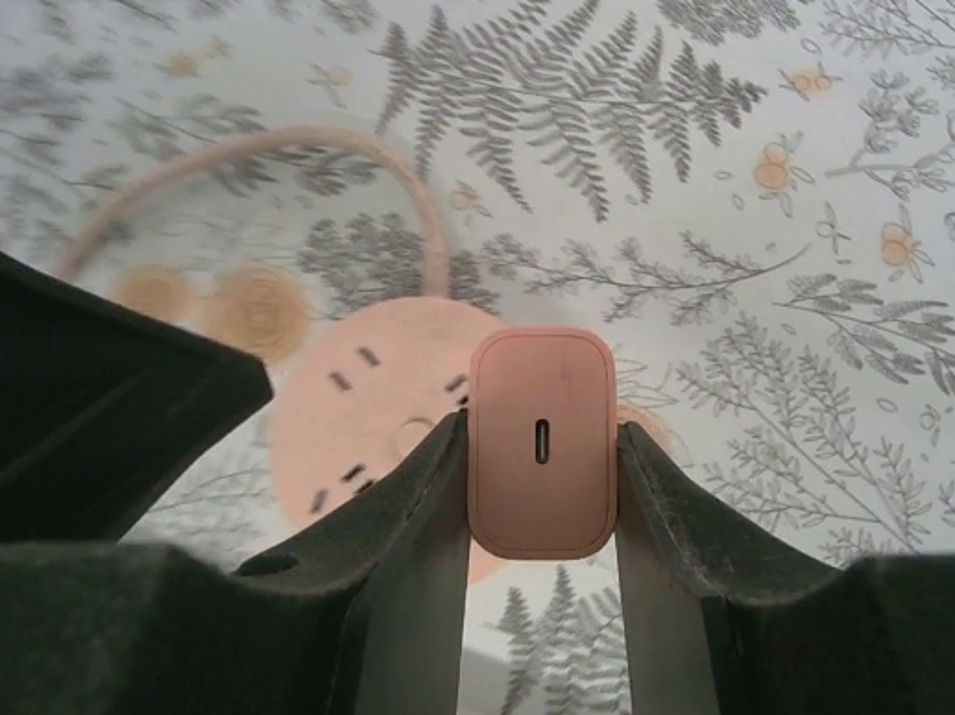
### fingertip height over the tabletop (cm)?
12.7 cm

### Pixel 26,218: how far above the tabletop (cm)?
0.0 cm

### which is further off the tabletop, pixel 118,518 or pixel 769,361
pixel 118,518

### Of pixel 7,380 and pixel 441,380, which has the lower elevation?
pixel 441,380

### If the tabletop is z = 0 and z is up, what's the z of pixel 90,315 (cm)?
13.4 cm

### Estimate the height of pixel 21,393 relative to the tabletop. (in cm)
14.1 cm

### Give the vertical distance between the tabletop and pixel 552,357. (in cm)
14.4 cm

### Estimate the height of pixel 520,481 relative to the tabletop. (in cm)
14.5 cm

